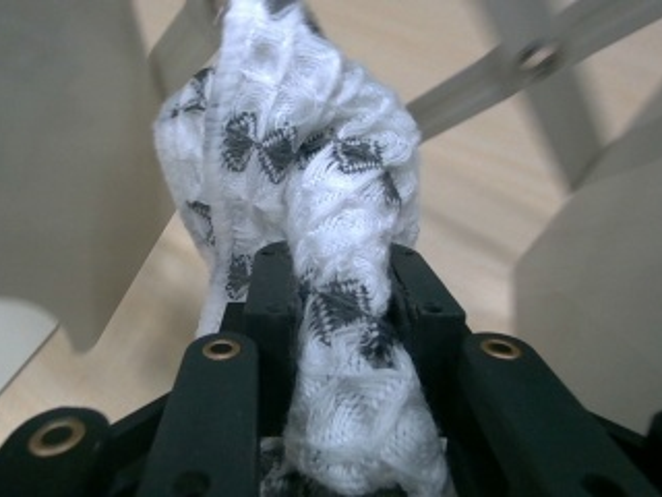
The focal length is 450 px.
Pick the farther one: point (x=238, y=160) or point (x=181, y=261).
point (x=181, y=261)
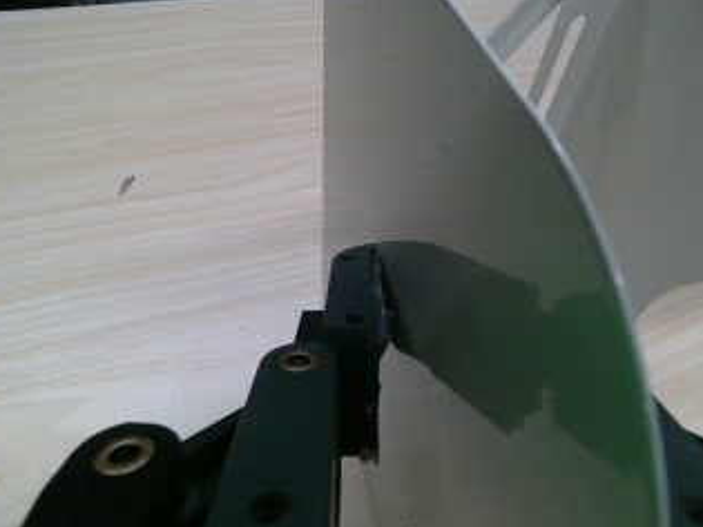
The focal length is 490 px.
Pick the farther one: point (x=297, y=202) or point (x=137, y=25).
point (x=137, y=25)
